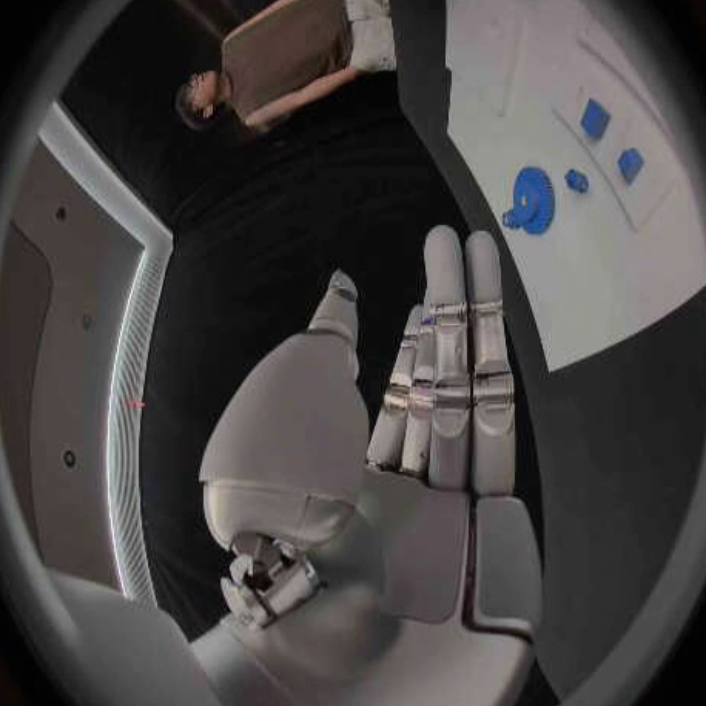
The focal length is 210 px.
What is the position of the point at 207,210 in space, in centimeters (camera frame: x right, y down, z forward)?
(-113.6, -87.7, 126.8)

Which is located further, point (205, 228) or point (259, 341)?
point (205, 228)

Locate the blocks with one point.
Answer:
(595, 117)

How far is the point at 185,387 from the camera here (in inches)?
36.05

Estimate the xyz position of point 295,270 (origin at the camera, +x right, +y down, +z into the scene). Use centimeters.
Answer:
(-25.9, -29.4, 89.7)

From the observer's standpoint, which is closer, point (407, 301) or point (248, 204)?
point (407, 301)

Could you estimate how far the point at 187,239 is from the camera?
4.094 feet

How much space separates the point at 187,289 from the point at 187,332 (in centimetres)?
27.4

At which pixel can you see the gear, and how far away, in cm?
(532,198), 12.6 cm

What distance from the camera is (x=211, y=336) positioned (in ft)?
3.092

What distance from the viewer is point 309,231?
933mm

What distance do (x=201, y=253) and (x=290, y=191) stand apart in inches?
27.45

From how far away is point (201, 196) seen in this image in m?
1.202

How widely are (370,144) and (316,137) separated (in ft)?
1.183

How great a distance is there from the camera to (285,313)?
856mm

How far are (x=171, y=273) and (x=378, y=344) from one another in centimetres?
159.3

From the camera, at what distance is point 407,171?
0.892 meters

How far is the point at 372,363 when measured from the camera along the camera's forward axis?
0.719 m
